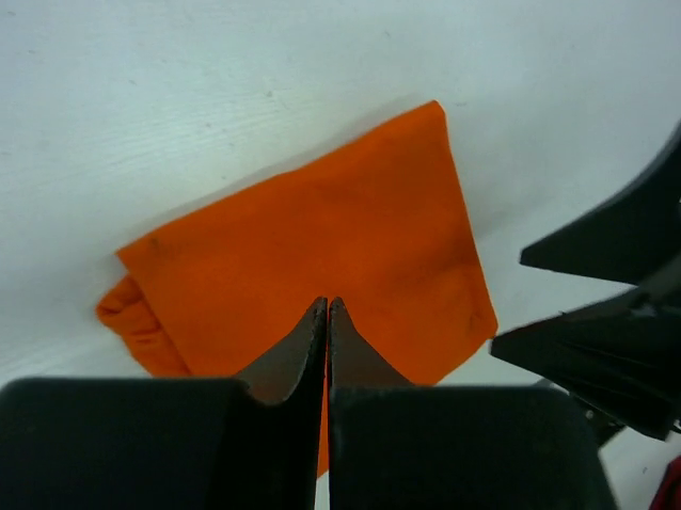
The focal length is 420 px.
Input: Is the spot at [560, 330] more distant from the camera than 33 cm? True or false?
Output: False.
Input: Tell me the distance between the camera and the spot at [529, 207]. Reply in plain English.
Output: The camera is 37.7 cm from the spot at [529, 207].
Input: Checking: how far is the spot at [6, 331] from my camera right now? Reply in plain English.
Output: 21.1 cm.
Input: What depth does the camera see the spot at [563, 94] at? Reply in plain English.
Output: It's about 38.4 cm away.
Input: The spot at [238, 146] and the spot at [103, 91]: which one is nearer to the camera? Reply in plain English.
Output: Looks like the spot at [103, 91].
